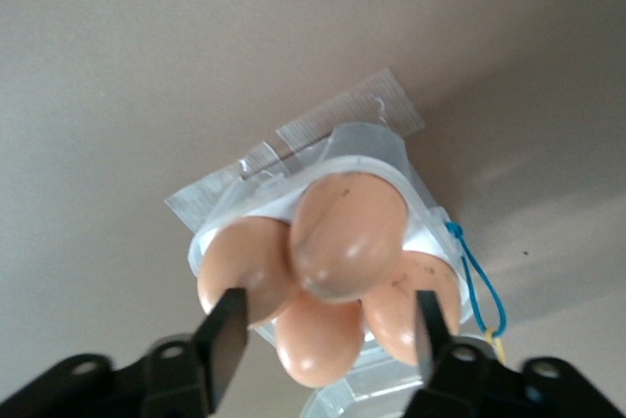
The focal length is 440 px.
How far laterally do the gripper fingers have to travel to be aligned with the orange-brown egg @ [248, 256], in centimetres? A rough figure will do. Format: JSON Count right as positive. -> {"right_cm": -3}
